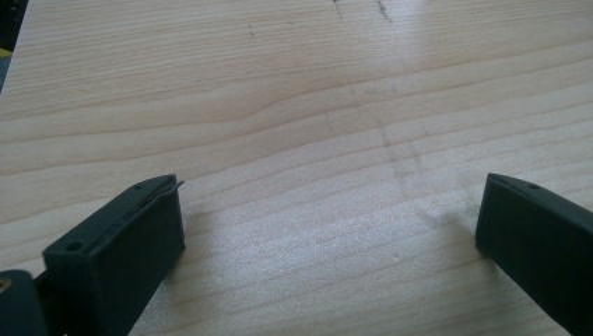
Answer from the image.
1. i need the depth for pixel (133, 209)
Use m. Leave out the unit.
0.068
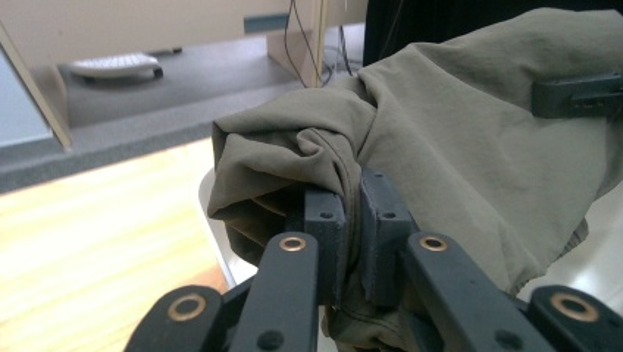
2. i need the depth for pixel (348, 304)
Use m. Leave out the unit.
0.095
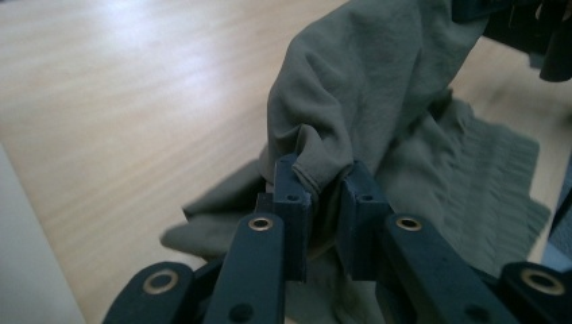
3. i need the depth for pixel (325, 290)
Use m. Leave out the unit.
0.168
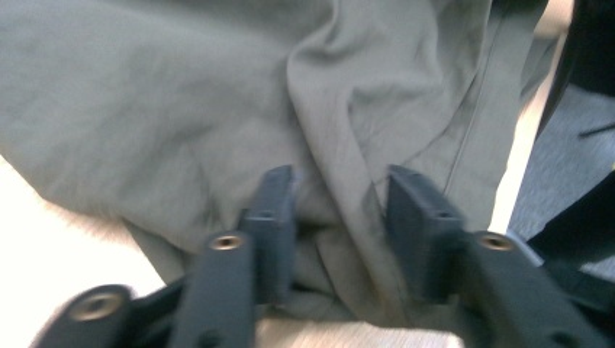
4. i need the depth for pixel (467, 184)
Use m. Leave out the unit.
0.143
